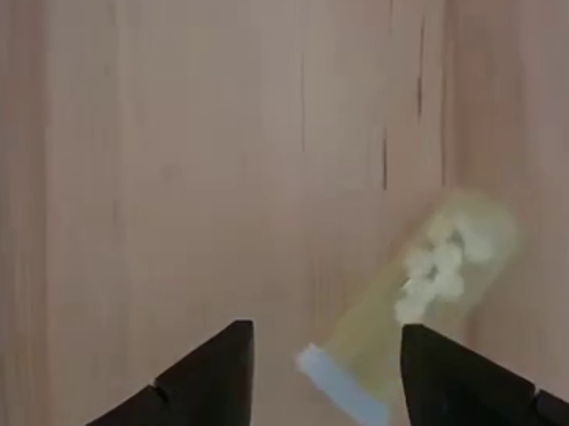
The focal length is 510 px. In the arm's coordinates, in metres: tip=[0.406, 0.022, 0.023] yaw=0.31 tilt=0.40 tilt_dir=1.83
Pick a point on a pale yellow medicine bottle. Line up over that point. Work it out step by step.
Pale yellow medicine bottle: pixel (420, 304)
Going straight down, the gripper lands at: (325, 338)
Offset right in the picture ~ 0.026 m
Offset up in the picture ~ 0.009 m
Picture right, in the arm's axes = (cos(yaw), sin(yaw)) = (cos(0.31), sin(0.31)) = (0.952, 0.305)
Picture up, in the arm's axes = (-sin(yaw), cos(yaw)) = (-0.305, 0.952)
Move = offset right * picture right + offset up * picture up = 0.026 * (0.952, 0.305) + 0.009 * (-0.305, 0.952) = (0.022, 0.016) m
Goal = tip + move = (0.406, 0.022) + (0.022, 0.016) = (0.428, 0.038) m
Length of the move = sqrt(0.022**2 + 0.016**2) = 0.027 m
Lined up already (within 0.02 m)? 0.027 >= 0.02, so no
